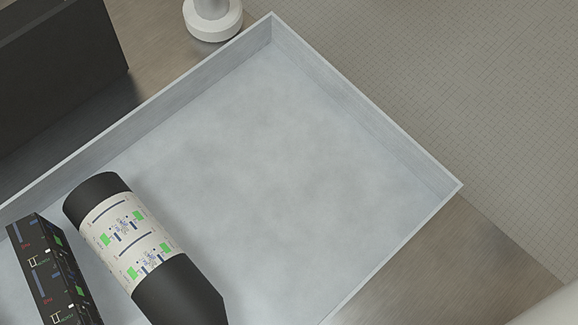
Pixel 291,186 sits seventy-five centimetres from the camera.
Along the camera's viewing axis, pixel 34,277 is fifty-nine centimetres out.
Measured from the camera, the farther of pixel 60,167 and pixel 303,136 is pixel 303,136.
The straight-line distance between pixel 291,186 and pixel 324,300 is eighteen centimetres.
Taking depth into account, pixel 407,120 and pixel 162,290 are one hundred nine centimetres apart.
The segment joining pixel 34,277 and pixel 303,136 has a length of forty-two centimetres.
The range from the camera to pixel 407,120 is one hundred fifty-one centimetres.
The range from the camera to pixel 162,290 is sixty centimetres.
